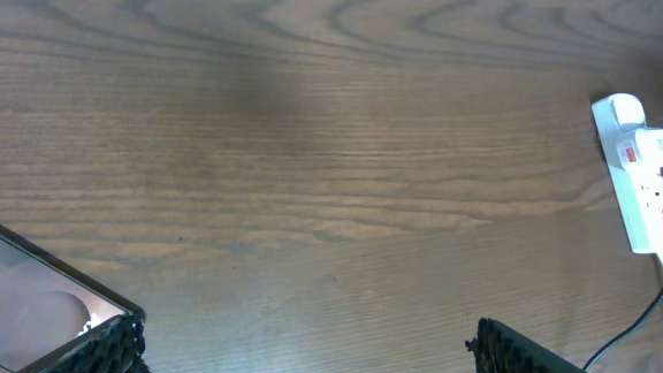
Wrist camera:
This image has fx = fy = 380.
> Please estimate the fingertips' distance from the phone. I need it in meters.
I estimate 0.295 m.
